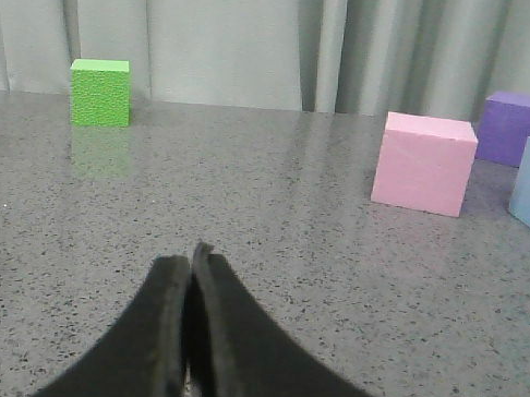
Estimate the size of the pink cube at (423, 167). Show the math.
Real span: about 7.6 cm
Edge pixels: (416, 208), (434, 117)
Span in the image = sqrt((434 - 416)^2 + (208 - 117)^2) = 93 px
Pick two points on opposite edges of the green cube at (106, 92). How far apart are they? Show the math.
Real span: about 5.9 cm
Edge pixels: (71, 92), (129, 92)
Span in the image = 129 - 71 = 58 px
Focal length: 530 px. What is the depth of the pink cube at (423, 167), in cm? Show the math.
Depth = focal length * real span / span in the image = 530 * 7.6 / 93 = 43.3 cm
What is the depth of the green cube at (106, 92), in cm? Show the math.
Depth = focal length * real span / span in the image = 530 * 5.9 / 58 = 53.9 cm
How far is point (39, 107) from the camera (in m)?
0.633
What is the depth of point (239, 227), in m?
0.365
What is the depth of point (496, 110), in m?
0.519
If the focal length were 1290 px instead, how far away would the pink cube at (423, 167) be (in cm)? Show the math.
Depth = focal length * real span / span in the image = 1290 * 7.6 / 93 = 105.4 cm
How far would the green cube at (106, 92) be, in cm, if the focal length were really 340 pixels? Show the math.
Depth = focal length * real span / span in the image = 340 * 5.9 / 58 = 34.6 cm
